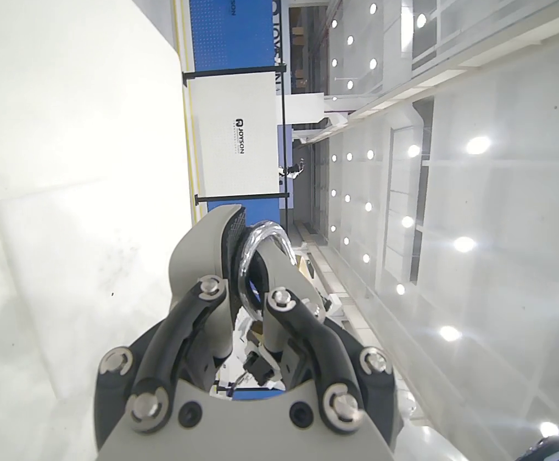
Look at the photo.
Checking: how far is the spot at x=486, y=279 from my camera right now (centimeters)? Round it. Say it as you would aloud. Six hundred forty-six centimetres
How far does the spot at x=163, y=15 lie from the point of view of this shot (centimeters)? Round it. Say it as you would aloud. Two hundred thirty centimetres
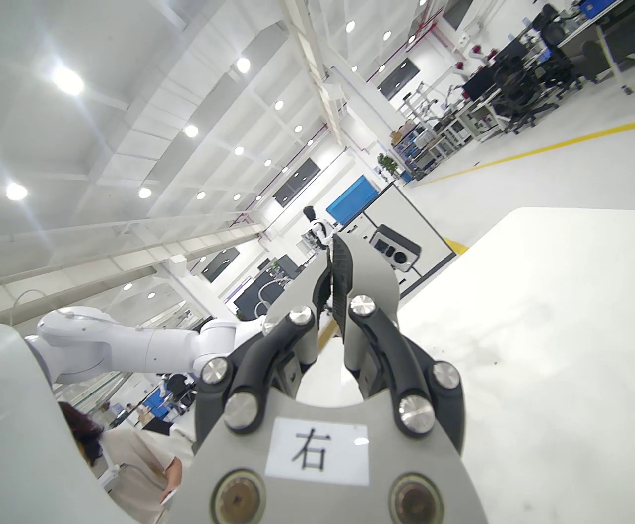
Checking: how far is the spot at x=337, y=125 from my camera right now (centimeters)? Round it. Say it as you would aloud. Six hundred twenty centimetres
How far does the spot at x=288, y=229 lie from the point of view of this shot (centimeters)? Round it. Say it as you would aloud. Six hundred sixty-nine centimetres
